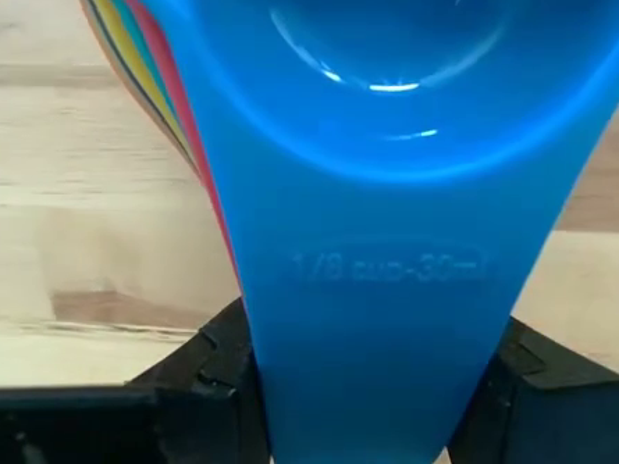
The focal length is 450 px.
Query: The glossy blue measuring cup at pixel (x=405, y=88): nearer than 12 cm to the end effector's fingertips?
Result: Yep.
